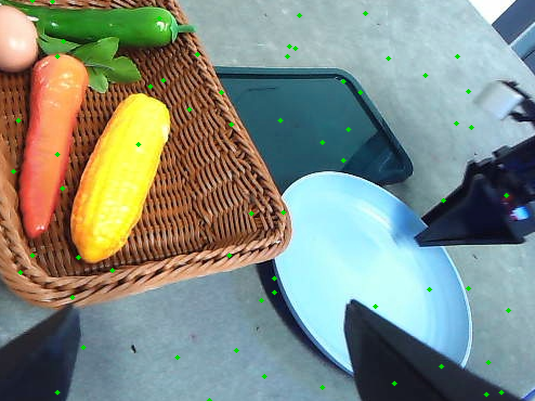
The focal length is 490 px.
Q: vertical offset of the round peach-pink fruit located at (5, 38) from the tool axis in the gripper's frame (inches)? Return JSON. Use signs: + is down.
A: {"down_in": -2.1}
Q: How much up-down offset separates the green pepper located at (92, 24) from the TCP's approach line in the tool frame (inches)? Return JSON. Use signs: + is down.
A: {"down_in": -2.5}
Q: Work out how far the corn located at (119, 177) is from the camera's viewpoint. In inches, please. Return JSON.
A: {"answer_in": 12.6}
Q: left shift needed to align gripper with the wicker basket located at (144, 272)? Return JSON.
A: {"answer": true}
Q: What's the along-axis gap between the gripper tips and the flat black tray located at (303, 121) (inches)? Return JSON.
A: {"answer_in": 16.7}
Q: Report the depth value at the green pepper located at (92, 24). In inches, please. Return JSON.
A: {"answer_in": 15.8}
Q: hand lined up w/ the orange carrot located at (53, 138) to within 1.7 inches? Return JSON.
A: {"answer": false}
